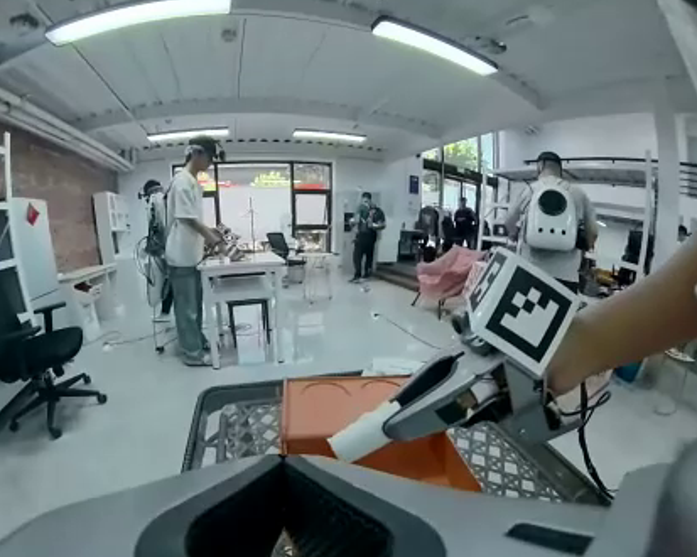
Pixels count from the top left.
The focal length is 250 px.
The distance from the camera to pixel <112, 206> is 289 cm.
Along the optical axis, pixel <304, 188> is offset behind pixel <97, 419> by 431 cm.
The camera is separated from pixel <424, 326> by 275 cm.
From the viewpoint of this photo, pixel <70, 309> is 155 cm away.
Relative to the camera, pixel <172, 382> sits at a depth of 137 cm.
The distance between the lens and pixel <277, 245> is 424 cm.
